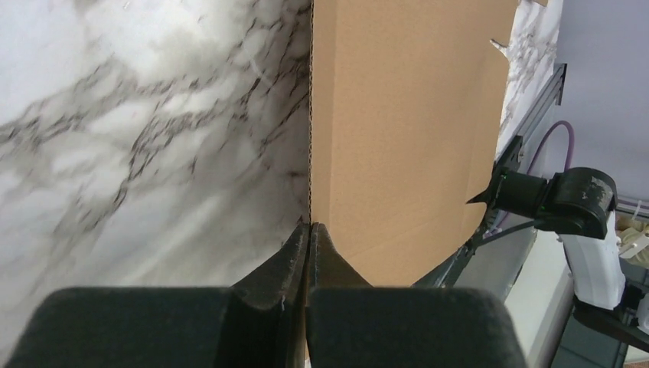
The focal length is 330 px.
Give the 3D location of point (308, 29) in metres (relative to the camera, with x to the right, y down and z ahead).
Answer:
(-0.011, -0.085, 0.179)

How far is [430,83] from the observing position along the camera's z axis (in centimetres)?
27.6

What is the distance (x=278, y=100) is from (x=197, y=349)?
6.28 inches

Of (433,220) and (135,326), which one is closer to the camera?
(135,326)

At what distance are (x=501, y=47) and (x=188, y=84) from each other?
0.373m

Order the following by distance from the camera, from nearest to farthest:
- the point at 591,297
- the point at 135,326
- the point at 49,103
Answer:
the point at 135,326, the point at 49,103, the point at 591,297

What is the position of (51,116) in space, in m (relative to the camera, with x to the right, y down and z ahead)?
(-0.094, -0.024, 0.111)

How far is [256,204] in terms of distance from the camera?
0.186 meters

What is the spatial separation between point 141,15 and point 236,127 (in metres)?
0.059

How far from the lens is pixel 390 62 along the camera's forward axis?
229 millimetres

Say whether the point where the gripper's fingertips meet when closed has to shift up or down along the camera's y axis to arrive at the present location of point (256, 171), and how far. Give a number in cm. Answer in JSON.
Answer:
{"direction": "up", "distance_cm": 2.8}

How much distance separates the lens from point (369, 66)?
21.3cm

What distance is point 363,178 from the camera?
0.777 feet

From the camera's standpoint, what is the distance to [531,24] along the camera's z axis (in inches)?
17.44

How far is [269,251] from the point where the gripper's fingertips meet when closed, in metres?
0.065

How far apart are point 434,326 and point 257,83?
0.155m

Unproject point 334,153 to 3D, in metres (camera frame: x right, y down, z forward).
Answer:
(0.004, -0.021, 0.207)

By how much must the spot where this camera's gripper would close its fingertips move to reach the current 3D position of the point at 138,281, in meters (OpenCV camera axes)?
(-0.078, 0.024, 0.000)

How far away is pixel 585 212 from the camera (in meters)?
0.409

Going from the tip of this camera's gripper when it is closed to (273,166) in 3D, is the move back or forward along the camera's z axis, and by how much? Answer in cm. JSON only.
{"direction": "forward", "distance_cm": 3.8}

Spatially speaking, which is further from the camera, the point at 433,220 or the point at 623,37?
the point at 623,37

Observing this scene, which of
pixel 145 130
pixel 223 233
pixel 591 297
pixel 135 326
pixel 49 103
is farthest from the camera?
pixel 591 297

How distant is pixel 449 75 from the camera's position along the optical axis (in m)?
0.298

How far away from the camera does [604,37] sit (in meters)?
0.556

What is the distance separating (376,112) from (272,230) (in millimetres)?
107

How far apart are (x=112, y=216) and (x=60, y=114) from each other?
0.042 meters

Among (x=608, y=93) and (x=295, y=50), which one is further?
(x=608, y=93)
